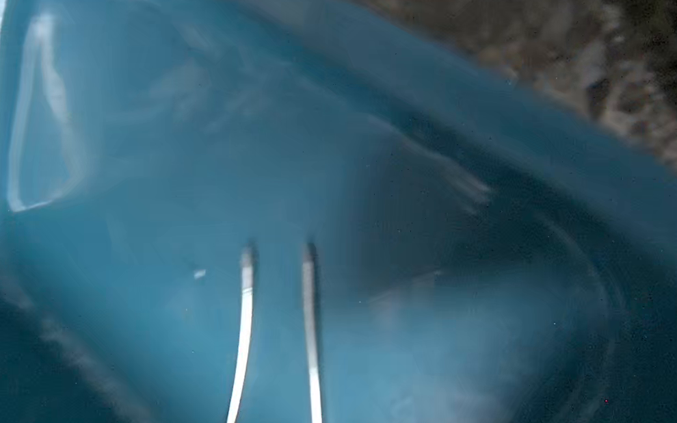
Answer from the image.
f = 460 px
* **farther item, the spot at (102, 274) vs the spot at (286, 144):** The spot at (102, 274).
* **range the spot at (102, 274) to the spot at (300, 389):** 8.6 centimeters.
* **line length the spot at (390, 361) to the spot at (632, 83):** 7.6 centimeters.
